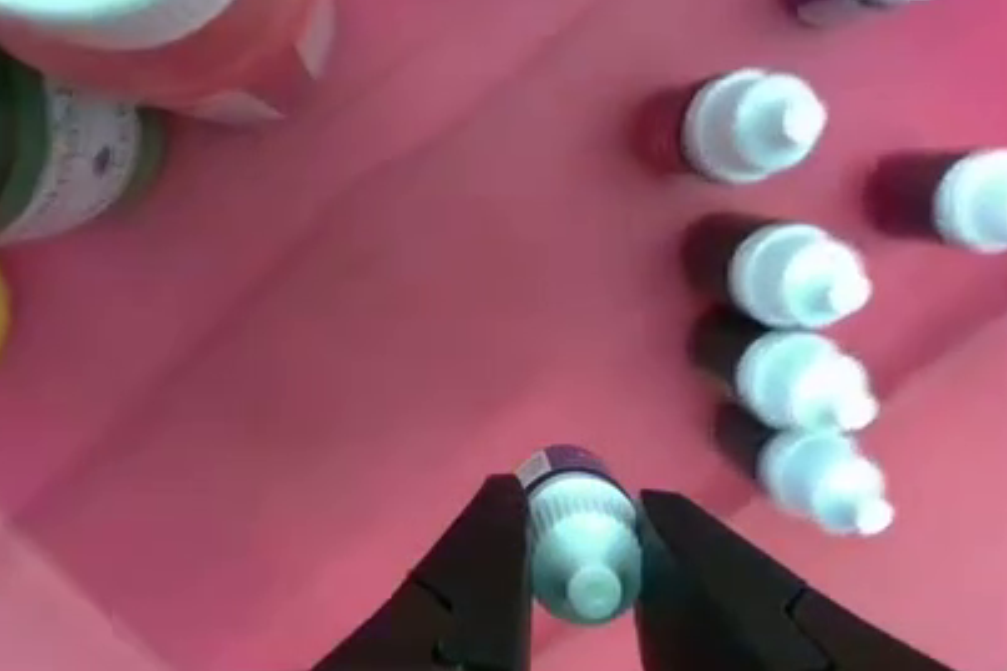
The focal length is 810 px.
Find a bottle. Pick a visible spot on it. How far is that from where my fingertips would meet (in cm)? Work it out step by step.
Where the fingertips would meet: at (592, 518), depth ≈ 11.0 cm
Bottle: at (773, 268), depth ≈ 13.5 cm
Ahead = object depth − fingertip depth = 13.5 − 11.0 = 2.5 cm
Right of the fingertips ≈ 3.3 cm
Down from the fingertips ≈ -3.7 cm
Straight-line distance = √(ahead² + right² + down²) = √(2.5² + 3.3² + (-3.7)²) = 5.6 cm
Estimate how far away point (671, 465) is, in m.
0.185
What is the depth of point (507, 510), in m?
0.094
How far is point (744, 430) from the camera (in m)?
0.172
